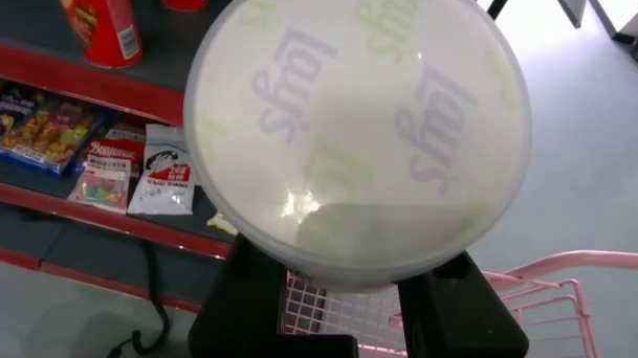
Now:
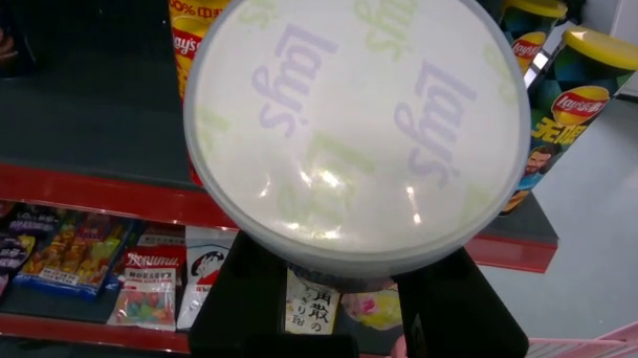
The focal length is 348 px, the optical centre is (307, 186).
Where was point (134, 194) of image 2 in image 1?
[26, 59]
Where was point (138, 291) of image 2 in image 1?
[97, 176]
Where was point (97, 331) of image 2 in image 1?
[58, 204]
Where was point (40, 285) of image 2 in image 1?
[13, 158]
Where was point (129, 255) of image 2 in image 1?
[92, 144]
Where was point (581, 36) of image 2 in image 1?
out of view
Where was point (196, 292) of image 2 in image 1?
[146, 184]
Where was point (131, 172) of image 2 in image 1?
[26, 39]
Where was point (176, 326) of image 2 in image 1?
[127, 210]
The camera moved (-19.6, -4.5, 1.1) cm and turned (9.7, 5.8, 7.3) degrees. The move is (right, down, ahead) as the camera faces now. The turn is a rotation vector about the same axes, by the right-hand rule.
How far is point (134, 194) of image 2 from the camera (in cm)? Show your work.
Same point in image 1: (26, 59)
Lens distortion: small
Corrected for the turn = (26, 59) rotated by (-9.7, -5.8, -7.3) degrees = (-36, 154)
Shift in x = -36 - 134 = -170 px
Pixels from centre = -36 - 307 = -343 px
Depth = (focal length × move right - pixels from centre × move ahead) / shift = (348 × (-19.6) - (-343) × 1.1) / (-170) = (-6820.8 - (-377.3)) / (-170) = -6443.5 / (-170) = 37.9 cm
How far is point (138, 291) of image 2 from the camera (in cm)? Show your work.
Same point in image 1: (97, 176)
Lens distortion: small
Corrected for the turn = (97, 176) rotated by (-9.7, -5.8, -7.3) degrees = (46, 268)
Shift in x = 46 - 138 = -92 px
Pixels from centre = 46 - 307 = -261 px
Depth = (focal length × move right - pixels from centre × move ahead) / shift = (348 × (-19.6) - (-261) × 1.1) / (-92) = (-6820.8 - (-287.1)) / (-92) = -6533.7 / (-92) = 71.0 cm
